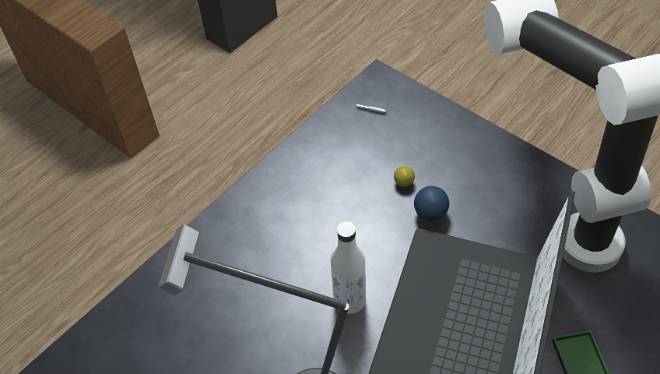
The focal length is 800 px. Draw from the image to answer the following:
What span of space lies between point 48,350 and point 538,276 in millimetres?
889

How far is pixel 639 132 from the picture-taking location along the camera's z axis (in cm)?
123.6

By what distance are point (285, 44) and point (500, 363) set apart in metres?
1.798

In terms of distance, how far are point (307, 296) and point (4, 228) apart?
5.609 feet

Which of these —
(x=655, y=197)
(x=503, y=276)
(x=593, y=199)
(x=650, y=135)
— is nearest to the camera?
(x=650, y=135)

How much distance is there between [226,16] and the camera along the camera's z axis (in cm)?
277.5

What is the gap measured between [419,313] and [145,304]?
1.675 ft

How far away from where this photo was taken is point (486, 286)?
1475 millimetres

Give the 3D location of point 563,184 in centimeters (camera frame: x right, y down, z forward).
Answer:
(47.3, -0.6, 162.5)

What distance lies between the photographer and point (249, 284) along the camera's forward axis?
151.5cm

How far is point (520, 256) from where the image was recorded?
4.958ft

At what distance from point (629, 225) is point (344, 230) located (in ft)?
2.017

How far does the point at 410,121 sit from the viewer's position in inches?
68.79

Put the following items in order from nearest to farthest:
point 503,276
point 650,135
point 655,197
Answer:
1. point 650,135
2. point 503,276
3. point 655,197

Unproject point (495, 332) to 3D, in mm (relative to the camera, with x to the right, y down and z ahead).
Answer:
(293, 257, 1419)

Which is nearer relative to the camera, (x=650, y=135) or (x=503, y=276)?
(x=650, y=135)

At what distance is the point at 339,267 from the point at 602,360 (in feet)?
1.576

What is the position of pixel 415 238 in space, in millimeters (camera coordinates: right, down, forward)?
(165, 99, 1547)

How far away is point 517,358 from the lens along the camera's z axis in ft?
4.437

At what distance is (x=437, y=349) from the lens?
1.403 m

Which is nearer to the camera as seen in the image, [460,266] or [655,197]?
[460,266]

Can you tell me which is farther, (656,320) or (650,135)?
(656,320)

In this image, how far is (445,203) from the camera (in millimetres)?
1542
